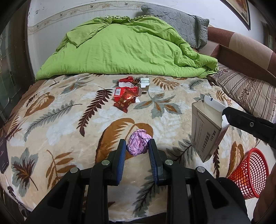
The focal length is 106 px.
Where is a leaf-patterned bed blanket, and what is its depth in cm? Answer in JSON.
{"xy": [69, 113], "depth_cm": 27.8}
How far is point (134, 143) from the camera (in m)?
0.119
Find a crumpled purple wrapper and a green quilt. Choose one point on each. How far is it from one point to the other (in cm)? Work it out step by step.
Crumpled purple wrapper: pixel (138, 144), depth ≈ 11.7 cm
Green quilt: pixel (128, 48), depth ≈ 54.9 cm
Difference across the image ≈ 43.8 cm
Depth difference = 54.9 − 11.7 = 43.2 cm
Total distance = √(difference across the image² + depth difference²) = √(43.8² + 43.2²) = 61.5 cm
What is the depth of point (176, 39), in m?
0.605
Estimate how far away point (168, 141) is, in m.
0.238
